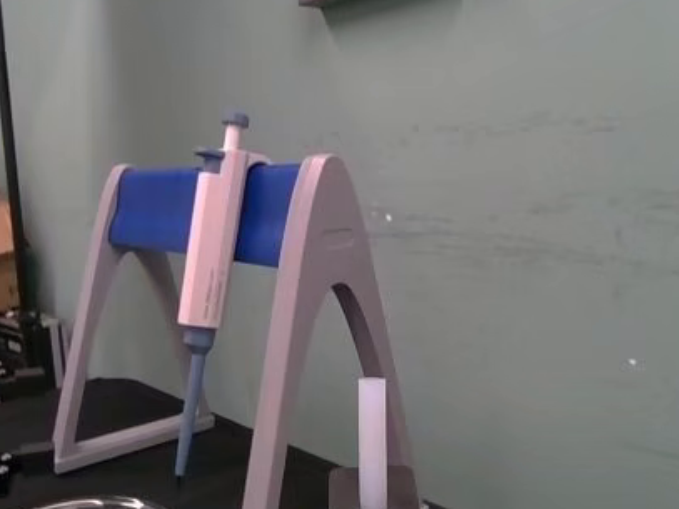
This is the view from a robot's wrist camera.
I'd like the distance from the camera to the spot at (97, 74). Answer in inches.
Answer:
around 55.0 in
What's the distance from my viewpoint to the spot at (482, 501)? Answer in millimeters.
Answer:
around 813 mm
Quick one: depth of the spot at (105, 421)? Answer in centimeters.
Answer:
around 72.3 cm
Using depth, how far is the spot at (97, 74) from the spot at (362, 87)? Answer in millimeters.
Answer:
around 782 mm
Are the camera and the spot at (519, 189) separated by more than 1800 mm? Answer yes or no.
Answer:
no
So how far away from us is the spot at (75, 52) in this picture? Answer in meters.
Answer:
around 1.465 m
